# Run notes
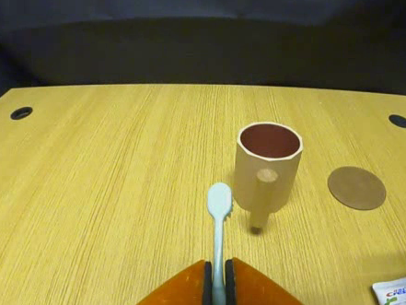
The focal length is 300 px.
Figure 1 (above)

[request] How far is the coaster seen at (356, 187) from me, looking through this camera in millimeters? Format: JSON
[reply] {"answer_mm": 358}
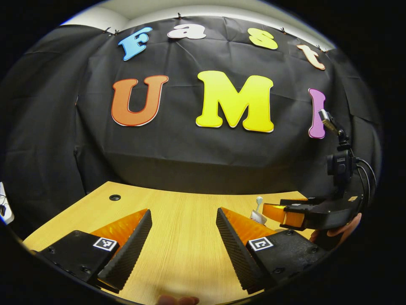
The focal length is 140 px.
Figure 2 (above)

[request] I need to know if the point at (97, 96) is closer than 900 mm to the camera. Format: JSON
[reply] {"answer": true}
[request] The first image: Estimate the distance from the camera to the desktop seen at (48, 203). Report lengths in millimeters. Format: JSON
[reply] {"answer_mm": 340}
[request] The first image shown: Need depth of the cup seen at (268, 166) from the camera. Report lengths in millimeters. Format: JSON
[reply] {"answer_mm": 284}
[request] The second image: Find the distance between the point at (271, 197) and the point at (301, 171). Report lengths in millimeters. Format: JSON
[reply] {"answer_mm": 236}
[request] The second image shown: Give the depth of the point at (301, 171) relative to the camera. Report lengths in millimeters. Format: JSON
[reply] {"answer_mm": 569}
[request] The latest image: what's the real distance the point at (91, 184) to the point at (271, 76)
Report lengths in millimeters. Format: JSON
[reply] {"answer_mm": 1100}
